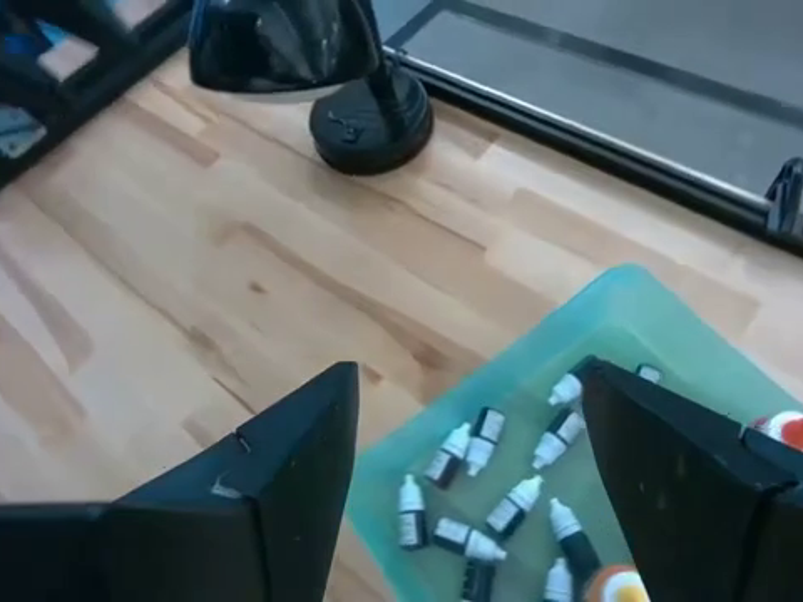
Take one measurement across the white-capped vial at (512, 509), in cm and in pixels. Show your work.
True size ≈ 4.9 cm
Endpoints: (493, 532), (540, 477)
Size in pixels = √((540 - 493)² + (532 - 477)²) = 72 px
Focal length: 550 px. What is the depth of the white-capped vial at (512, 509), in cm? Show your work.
Distance = focal length · true size / size in pixels = 550 · 4.9 / 72 = 37.4 cm
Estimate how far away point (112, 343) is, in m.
0.497
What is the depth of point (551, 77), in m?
1.867
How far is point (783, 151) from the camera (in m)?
1.578
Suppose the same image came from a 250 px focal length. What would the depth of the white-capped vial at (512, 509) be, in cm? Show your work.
Distance = focal length · true size / size in pixels = 250 · 4.9 / 72 = 17.0 cm
